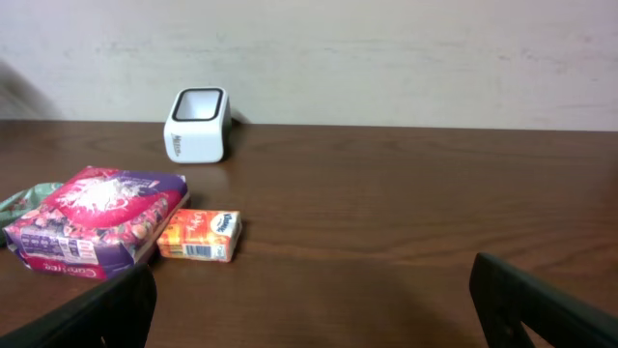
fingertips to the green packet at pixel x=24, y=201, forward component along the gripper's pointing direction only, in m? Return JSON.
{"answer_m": 0.230}
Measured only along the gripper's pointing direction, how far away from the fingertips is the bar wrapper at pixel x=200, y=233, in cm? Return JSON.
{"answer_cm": 18.1}
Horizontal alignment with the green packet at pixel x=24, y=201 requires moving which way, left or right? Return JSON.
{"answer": "left"}
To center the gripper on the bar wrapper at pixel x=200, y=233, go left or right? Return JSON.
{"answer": "left"}
